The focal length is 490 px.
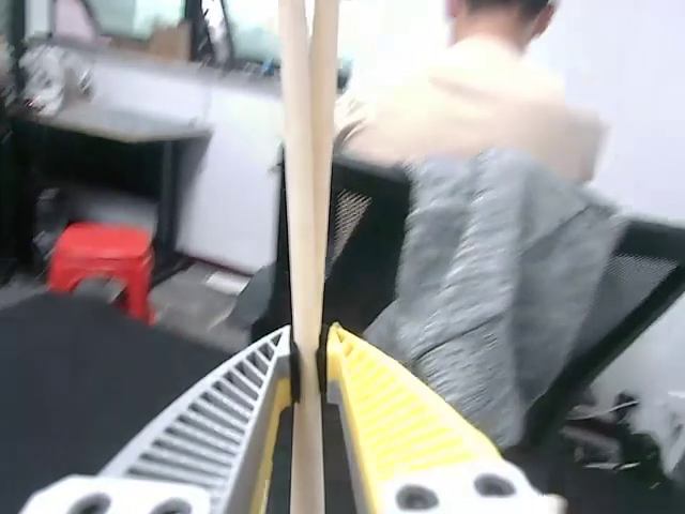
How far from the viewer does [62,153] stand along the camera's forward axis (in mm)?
1909

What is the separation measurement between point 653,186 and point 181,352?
150.6 centimetres

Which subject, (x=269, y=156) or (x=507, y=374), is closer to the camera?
(x=507, y=374)

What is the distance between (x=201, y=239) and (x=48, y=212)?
573mm

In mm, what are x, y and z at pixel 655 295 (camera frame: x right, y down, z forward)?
(349, 48, 523)

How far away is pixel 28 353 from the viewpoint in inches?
17.53

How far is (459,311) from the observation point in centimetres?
36.1

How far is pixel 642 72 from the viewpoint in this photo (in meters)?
1.412

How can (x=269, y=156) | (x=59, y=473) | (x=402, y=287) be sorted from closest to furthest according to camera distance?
(x=59, y=473) < (x=402, y=287) < (x=269, y=156)

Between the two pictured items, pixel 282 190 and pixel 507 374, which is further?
pixel 282 190

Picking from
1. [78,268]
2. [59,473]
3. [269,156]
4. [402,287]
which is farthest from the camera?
[269,156]

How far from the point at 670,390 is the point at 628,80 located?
0.909 meters

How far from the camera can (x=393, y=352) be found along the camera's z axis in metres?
0.426

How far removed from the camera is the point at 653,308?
534 millimetres

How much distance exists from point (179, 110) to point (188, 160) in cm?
19.6

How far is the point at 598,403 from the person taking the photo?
1.531 m

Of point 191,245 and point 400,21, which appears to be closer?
point 400,21

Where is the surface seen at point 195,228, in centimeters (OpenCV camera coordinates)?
(-57.9, -9.2, 208.4)

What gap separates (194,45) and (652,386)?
1.961 meters

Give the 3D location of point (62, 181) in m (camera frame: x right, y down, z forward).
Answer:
(-1.066, -0.273, 1.944)

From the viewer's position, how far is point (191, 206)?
2061 millimetres

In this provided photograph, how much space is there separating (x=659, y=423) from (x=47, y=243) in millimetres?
2025

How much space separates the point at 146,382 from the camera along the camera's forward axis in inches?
17.37
